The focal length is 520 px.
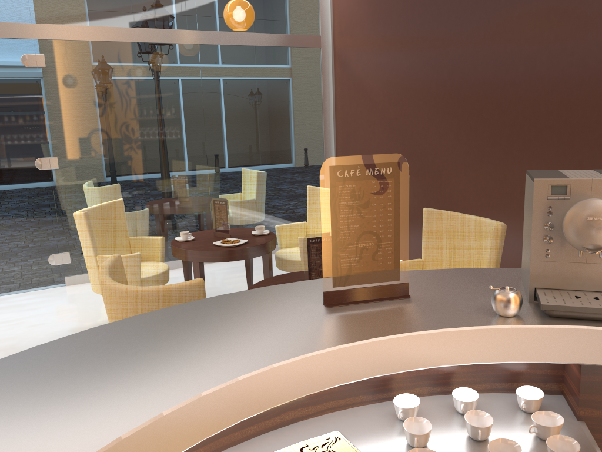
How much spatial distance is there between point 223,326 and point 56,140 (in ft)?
15.4

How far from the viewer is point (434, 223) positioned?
3461mm

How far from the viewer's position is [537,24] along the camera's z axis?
12.0 feet

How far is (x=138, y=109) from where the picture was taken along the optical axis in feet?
18.4

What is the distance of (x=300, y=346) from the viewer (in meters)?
1.21

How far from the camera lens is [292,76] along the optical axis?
6.33 meters

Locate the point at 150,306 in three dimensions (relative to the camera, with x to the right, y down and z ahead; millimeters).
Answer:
(-596, 321, 2068)

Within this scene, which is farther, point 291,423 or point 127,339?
point 291,423

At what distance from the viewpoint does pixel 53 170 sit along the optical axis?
532 cm

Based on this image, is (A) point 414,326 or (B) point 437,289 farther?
(B) point 437,289

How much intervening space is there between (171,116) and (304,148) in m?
1.70

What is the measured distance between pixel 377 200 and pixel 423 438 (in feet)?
2.03

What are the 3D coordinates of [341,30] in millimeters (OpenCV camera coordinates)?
(486, -2319, 6204)

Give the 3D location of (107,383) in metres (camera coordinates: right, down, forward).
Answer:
(-0.40, 0.32, 1.07)

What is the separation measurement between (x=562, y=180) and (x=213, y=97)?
5.07 meters

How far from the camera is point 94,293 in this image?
5.24 m

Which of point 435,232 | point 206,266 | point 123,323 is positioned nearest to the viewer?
point 123,323

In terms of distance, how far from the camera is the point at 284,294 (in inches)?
62.0

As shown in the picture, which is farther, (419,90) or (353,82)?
(353,82)

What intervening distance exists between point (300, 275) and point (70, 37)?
3723 millimetres

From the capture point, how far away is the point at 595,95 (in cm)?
321

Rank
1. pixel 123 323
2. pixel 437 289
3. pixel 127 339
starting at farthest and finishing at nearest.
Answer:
pixel 437 289
pixel 123 323
pixel 127 339

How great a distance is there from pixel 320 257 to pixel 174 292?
3.35 feet
